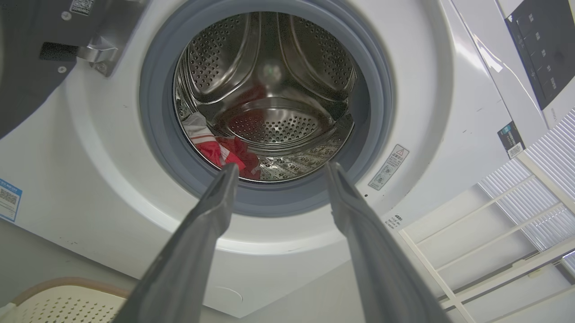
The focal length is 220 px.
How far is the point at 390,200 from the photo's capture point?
37.3 cm

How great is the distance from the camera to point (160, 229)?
15.01 inches

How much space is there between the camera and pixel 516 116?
0.293m

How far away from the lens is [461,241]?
220.5cm

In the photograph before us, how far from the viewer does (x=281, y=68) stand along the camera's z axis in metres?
0.633

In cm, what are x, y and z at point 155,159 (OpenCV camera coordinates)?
(-19.8, 0.5, 33.5)

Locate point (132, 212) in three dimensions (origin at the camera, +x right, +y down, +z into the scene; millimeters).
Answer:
(-252, 94, 360)

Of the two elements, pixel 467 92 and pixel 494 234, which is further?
pixel 494 234

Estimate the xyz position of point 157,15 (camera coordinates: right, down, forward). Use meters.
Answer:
(-0.141, -0.155, 0.239)

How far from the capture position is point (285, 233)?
16.73 inches

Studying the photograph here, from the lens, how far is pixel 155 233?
389mm

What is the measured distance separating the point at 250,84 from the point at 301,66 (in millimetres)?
158

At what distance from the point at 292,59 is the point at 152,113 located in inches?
17.10

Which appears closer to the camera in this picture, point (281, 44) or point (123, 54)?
point (123, 54)

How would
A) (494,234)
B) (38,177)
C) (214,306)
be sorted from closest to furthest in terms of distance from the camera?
(38,177) < (214,306) < (494,234)

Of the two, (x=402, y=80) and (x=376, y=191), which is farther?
(x=376, y=191)

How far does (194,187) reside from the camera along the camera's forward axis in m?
0.361

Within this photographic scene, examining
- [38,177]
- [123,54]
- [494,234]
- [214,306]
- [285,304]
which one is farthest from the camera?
[494,234]

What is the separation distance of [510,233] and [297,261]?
2.827 m

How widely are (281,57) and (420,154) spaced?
0.447 meters

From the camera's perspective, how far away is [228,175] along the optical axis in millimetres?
101

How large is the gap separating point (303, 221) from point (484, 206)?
2660 millimetres

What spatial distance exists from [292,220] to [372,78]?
0.896ft
